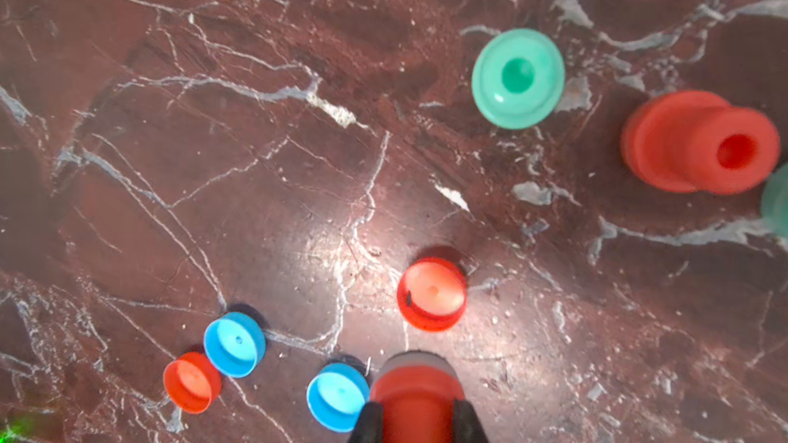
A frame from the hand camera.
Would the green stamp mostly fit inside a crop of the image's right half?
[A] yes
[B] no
[A] yes
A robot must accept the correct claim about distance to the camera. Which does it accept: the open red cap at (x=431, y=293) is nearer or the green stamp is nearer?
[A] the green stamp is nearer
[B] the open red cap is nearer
[A] the green stamp is nearer
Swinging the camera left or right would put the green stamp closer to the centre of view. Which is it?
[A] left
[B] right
[B] right
